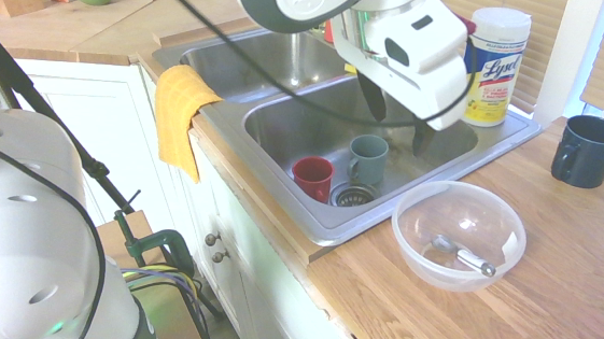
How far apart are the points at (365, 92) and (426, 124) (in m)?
0.113
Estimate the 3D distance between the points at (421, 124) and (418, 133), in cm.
2.3
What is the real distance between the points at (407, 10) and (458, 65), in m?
0.069
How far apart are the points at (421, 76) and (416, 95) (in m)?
0.044
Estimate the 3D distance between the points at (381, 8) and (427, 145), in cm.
20.3
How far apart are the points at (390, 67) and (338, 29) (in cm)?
9.5
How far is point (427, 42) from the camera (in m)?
0.372
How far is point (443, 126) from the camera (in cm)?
42.0
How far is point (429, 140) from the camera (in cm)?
51.1
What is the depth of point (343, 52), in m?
0.527
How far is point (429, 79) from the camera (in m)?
0.384
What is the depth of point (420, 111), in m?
0.438
